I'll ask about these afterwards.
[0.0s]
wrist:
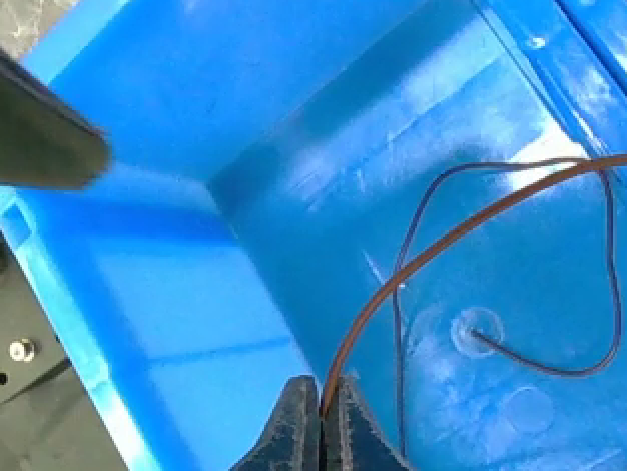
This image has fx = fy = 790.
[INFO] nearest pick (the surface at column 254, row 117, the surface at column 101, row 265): surface at column 101, row 265
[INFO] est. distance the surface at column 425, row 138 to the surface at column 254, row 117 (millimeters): 63
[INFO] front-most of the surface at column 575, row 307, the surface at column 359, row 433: surface at column 359, row 433
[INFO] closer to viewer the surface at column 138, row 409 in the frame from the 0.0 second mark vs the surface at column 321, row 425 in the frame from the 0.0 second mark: surface at column 321, row 425 in the frame from the 0.0 second mark
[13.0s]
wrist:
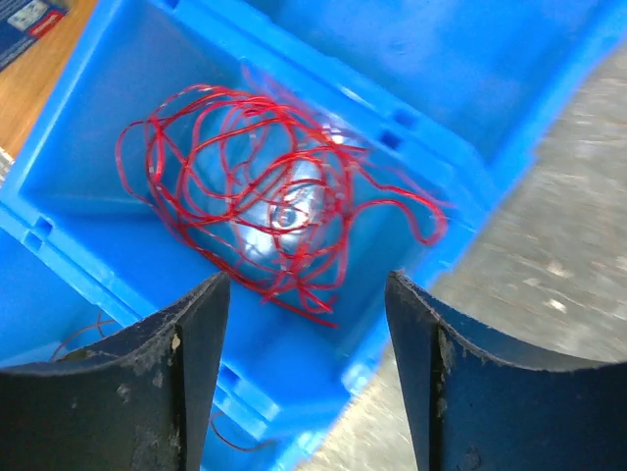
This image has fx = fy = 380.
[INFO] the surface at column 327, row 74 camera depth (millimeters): 178
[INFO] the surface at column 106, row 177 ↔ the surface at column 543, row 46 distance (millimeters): 313
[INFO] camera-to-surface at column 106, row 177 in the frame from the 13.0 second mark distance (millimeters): 262
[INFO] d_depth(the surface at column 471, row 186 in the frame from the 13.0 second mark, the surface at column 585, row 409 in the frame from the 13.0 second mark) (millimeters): 139
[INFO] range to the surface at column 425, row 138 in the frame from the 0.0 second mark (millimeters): 286
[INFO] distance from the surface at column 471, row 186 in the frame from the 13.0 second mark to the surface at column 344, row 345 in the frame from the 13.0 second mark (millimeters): 154
